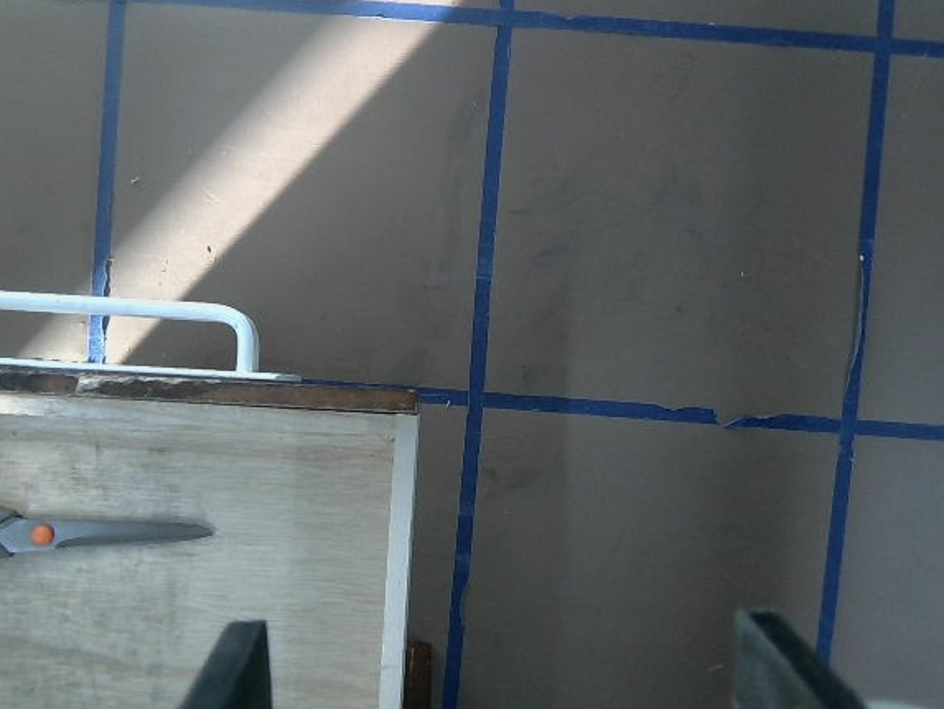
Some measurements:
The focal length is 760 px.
Determine if the end effector, advanced 9 centimetres along its pointing direction, would still be short of the blade at pixel (20, 533). Reply YES or NO.
Answer:
YES
From the wrist camera view, is the blade at pixel (20, 533) on the gripper's left side? Reply YES or NO.
Answer:
YES
